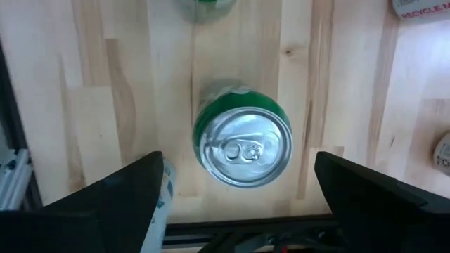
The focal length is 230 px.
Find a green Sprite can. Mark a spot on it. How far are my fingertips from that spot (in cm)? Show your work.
Where the fingertips would meet: at (246, 164), depth ≈ 10.9 cm
Green Sprite can: at (241, 135), depth ≈ 13.2 cm
Ahead = object depth - fingertip depth = 13.2 - 10.9 = 2.3 cm
Right of the fingertips ≈ -0.1 cm
Down from the fingertips ≈ -1.3 cm
Straight-line distance = sqrt(ahead^2 + right^2 + down^2) = sqrt(2.3^2 + (-0.1)^2 + (-1.3)^2) = 2.6 cm
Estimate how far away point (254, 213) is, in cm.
29.5
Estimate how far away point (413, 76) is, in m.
0.26
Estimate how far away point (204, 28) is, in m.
0.23
